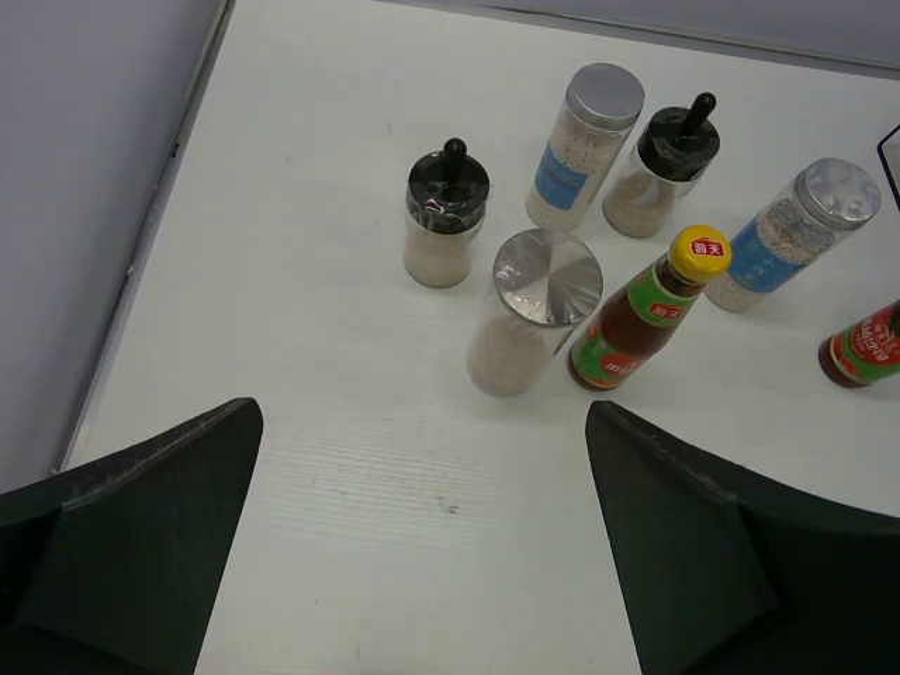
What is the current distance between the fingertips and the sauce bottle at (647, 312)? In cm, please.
24.5 centimeters
